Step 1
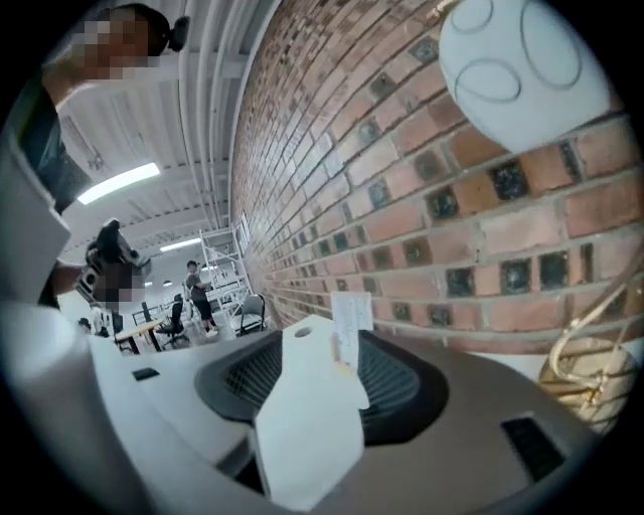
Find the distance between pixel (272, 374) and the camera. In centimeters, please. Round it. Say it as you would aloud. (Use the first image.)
nine centimetres
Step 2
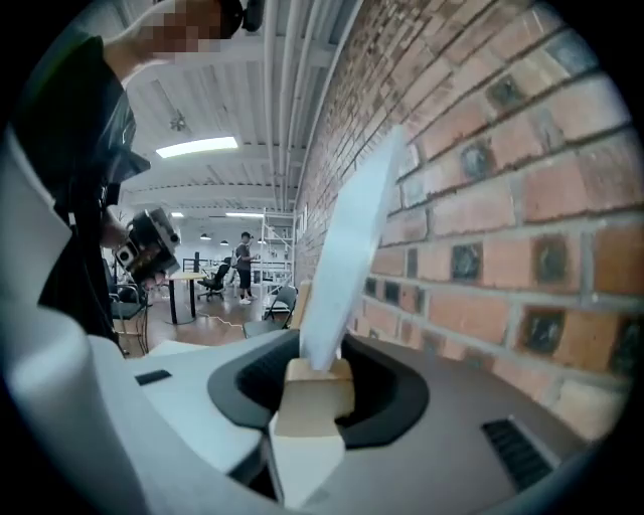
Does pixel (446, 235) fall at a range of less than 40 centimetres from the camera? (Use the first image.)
yes
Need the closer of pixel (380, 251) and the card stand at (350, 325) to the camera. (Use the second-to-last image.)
the card stand at (350, 325)
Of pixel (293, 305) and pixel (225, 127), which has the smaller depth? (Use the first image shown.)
pixel (293, 305)
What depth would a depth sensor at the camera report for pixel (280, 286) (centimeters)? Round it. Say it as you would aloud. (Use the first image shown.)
ninety-six centimetres
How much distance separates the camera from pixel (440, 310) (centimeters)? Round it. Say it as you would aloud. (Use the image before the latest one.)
twenty-one centimetres
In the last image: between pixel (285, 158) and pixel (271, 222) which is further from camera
pixel (271, 222)
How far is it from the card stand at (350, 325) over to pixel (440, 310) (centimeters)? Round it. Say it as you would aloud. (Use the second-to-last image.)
sixteen centimetres
